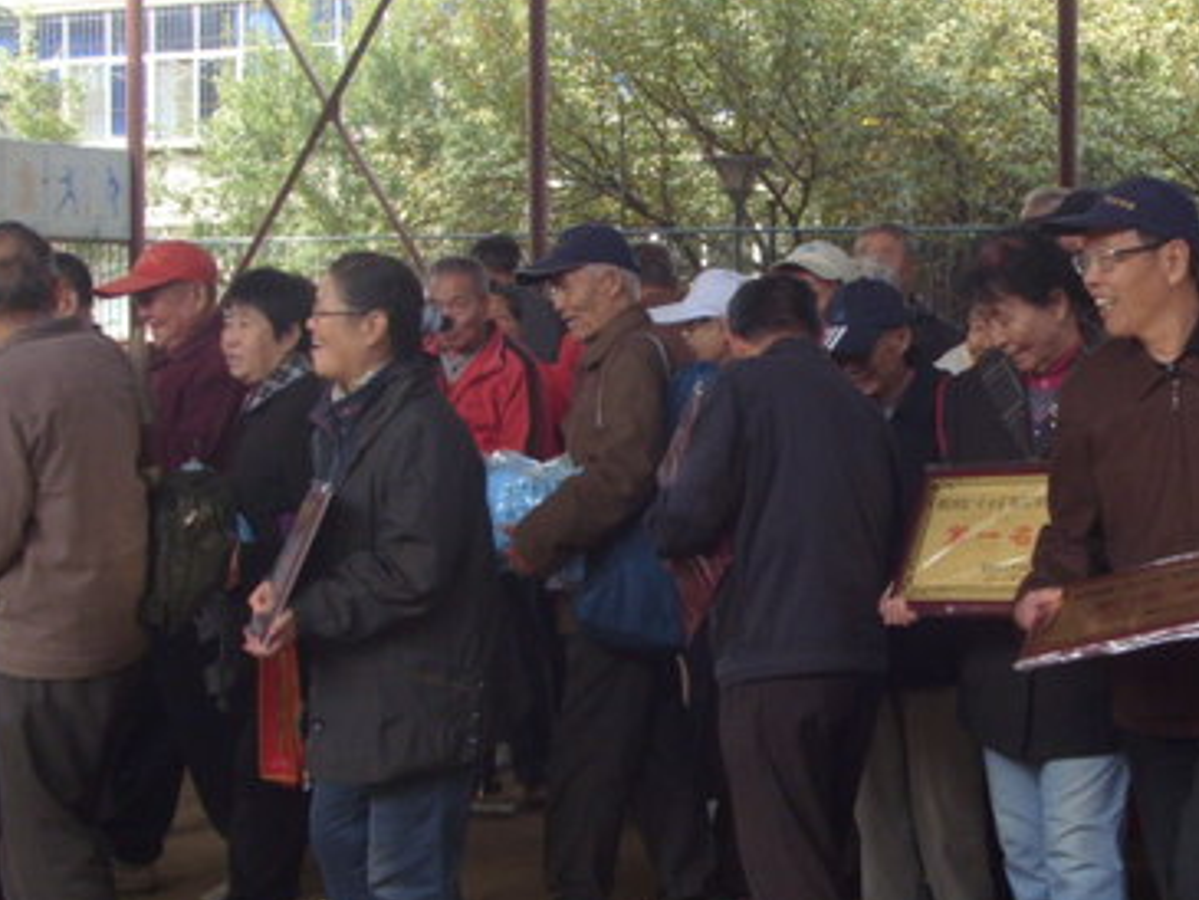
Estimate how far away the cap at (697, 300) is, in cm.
545.0
